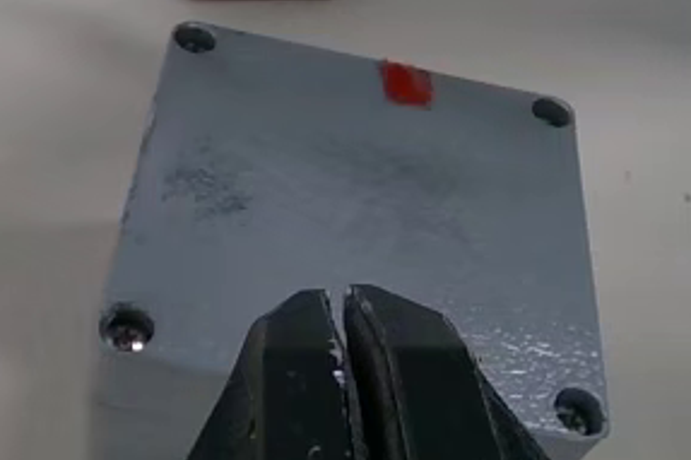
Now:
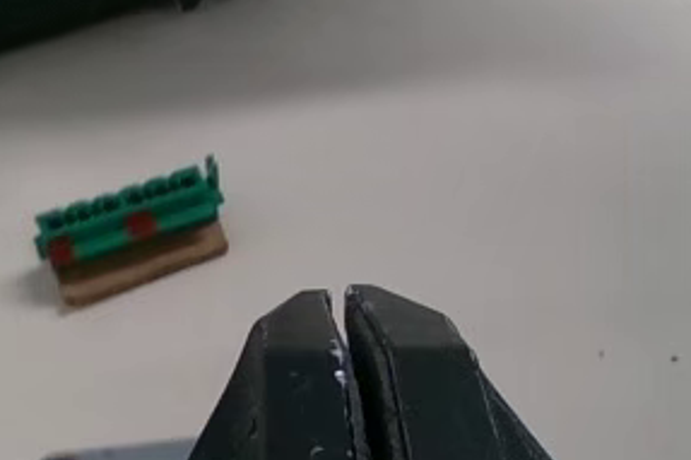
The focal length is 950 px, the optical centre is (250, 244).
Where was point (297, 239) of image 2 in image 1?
[397, 8]
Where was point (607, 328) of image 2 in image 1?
[645, 153]
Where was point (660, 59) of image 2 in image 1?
out of view
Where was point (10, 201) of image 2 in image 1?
out of view
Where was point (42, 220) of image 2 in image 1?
out of view
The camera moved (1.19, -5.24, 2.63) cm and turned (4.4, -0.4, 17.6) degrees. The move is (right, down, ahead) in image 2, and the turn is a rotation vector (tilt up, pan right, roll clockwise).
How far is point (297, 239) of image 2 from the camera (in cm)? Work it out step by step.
Match in image 1: (397, 8)
Lens distortion: small
Corrected for the turn = (397, 8) rotated by (-4.4, 0.4, -17.6) degrees = (335, 49)
Shift in y = 49 − 239 = -190 px
Pixels from centre = 49 − 244 = -195 px
Depth = (focal length × move down − pixels from centre × move ahead) ÷ shift = (950 × (-5.24) − (-195) × 2.63) ÷ (-190) = (-4978 − (-512.85)) ÷ (-190) = -4465.15 ÷ (-190) = 23.5 cm
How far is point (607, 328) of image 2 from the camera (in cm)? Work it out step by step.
Match in image 1: (645, 153)
Lens distortion: small
Corrected for the turn = (645, 153) rotated by (-4.4, 0.4, -17.6) degrees = (614, 110)
Shift in y = 110 − 328 = -218 px
Pixels from centre = 110 − 244 = -134 px
Depth = (focal length × move down − pixels from centre × move ahead) ÷ shift = (950 × (-5.24) − (-134) × 2.63) ÷ (-218) = (-4978 − (-352.42)) ÷ (-218) = -4625.58 ÷ (-218) = 21.2 cm
